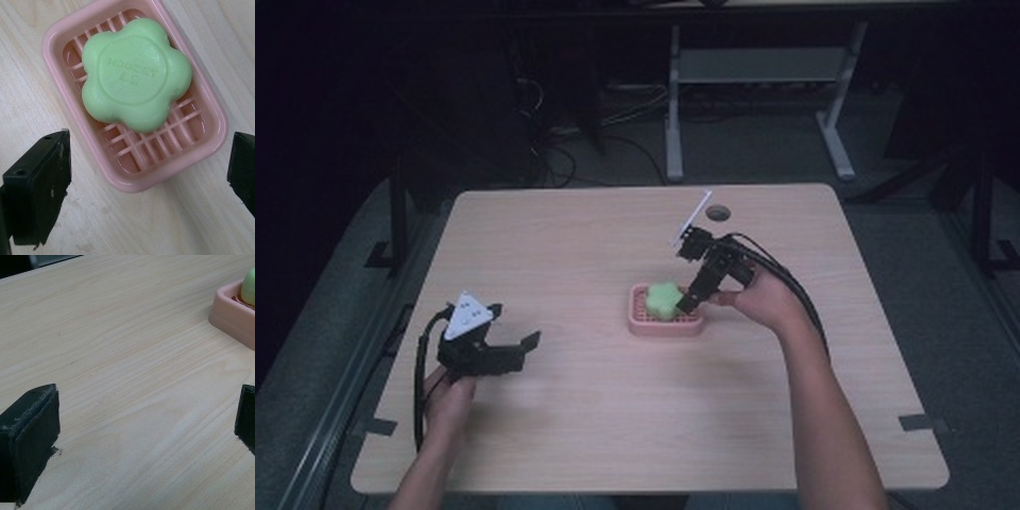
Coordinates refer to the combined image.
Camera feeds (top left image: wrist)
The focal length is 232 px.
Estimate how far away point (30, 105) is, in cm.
18.1
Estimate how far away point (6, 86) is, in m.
0.183
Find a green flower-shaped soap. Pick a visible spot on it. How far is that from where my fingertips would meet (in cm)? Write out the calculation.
Where the fingertips would meet: pixel (145, 140), depth ≈ 11.2 cm
Green flower-shaped soap: pixel (136, 75), depth ≈ 12.3 cm
Forward = object depth - fingertip depth = 12.3 - 11.2 = 1.1 cm
Right of the fingertips ≈ -0.4 cm
Down from the fingertips ≈ -3.5 cm
Straight-line distance = √(forward² + right² + down²) = √(1.1² + (-0.4)² + (-3.5)²) = 3.7 cm
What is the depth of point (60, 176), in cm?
8.4
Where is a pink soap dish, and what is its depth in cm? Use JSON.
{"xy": [199, 138], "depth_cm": 15.2}
